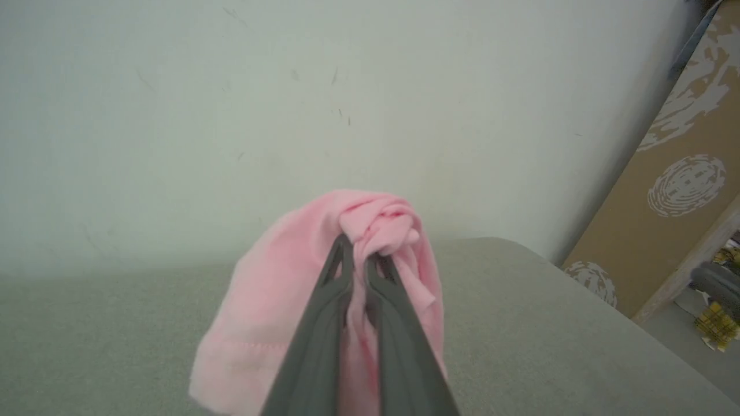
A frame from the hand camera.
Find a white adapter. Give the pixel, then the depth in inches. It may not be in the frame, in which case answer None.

None

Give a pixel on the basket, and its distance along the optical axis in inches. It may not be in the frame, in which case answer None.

None

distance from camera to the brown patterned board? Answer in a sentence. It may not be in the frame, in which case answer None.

Looking through the camera, the brown patterned board is about 25.1 inches away.

